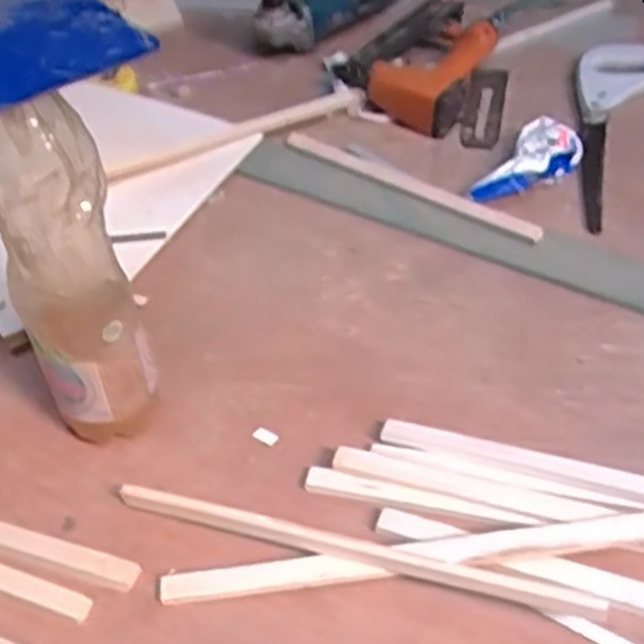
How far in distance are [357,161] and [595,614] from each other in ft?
1.887

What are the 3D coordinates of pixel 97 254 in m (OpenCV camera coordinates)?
(-0.165, -0.049, 0.605)

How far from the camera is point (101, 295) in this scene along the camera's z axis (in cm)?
60.6

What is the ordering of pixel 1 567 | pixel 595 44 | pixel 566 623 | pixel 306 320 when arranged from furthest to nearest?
pixel 595 44, pixel 306 320, pixel 1 567, pixel 566 623

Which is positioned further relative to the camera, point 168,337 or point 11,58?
point 168,337

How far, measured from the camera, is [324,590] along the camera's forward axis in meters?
0.588

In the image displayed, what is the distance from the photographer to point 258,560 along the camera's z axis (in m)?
0.605

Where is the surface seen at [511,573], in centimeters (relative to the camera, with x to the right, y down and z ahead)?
(13.0, 17.3, 57.4)

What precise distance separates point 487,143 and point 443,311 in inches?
11.29

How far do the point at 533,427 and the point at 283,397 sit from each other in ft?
0.692

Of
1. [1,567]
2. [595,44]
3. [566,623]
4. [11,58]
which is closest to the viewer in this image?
[11,58]

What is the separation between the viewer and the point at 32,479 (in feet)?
2.246

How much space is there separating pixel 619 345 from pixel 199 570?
403 mm

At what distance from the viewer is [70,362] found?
0.627 meters

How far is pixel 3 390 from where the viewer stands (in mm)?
758

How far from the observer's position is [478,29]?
105.8 centimetres

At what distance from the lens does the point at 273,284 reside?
2.693 feet

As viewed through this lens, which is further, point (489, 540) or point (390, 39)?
point (390, 39)

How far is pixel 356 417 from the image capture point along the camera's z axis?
2.306ft

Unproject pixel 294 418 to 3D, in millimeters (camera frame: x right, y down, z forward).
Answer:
(-24, 83, 709)

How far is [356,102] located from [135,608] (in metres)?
0.672

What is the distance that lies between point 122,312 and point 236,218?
30.3 cm

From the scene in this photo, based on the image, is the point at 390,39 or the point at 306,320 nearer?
the point at 306,320
